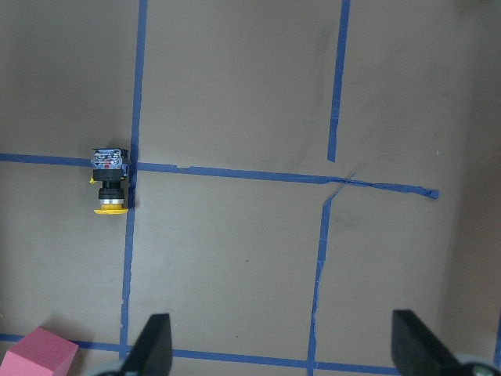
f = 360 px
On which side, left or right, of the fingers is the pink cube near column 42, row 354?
For the pink cube near column 42, row 354, it's left.
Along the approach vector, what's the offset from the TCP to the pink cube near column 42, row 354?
The pink cube near column 42, row 354: 24.9 cm.
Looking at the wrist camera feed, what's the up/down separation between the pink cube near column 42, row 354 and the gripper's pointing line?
16.5 cm down in the tool frame.
